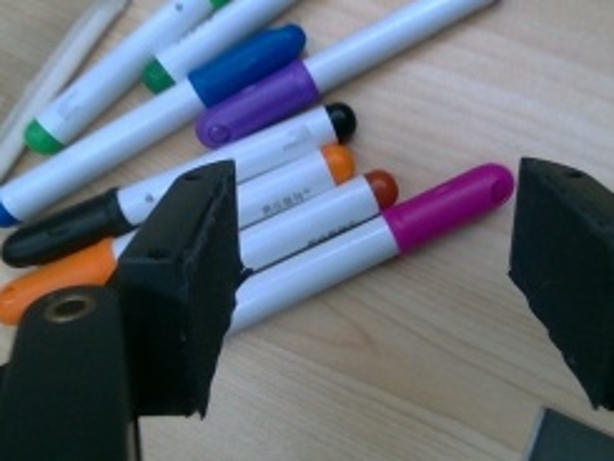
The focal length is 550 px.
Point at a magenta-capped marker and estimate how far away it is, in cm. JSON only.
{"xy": [444, 204], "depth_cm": 18.5}
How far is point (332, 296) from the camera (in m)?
0.194
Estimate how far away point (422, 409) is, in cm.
18.3
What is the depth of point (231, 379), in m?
0.188
